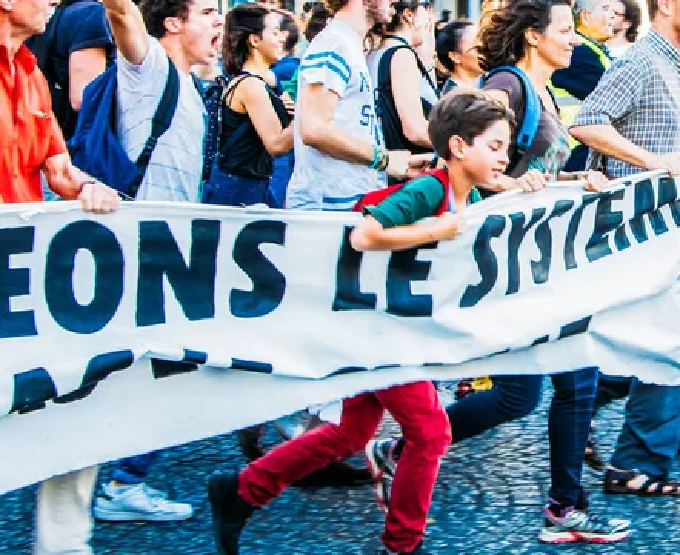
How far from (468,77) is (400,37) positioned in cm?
177

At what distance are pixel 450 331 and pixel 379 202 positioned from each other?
57 centimetres

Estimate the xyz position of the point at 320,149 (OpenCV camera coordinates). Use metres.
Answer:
(-0.07, -0.44, 4.84)

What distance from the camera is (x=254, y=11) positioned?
611cm

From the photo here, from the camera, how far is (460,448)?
18.0 feet

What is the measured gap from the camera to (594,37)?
28.0 ft

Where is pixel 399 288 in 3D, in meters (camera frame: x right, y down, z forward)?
(0.18, 0.03, 4.21)

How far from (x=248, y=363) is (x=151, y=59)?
118cm

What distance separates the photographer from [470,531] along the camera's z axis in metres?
4.48

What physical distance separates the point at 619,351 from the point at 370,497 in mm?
1006

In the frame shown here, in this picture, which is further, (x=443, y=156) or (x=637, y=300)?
(x=637, y=300)

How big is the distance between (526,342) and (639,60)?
1.21 metres

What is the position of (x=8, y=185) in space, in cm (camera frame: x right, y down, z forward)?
(-94, -26, 401)

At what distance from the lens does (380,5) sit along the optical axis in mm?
5097

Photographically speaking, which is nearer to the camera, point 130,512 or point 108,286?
point 108,286

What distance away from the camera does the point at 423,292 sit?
4256 millimetres

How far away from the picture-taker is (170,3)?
4.87 meters

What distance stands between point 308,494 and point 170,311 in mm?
1280

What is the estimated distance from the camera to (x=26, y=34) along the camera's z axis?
13.4ft

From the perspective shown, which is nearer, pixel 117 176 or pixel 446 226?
pixel 446 226

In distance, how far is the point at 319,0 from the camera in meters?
5.93
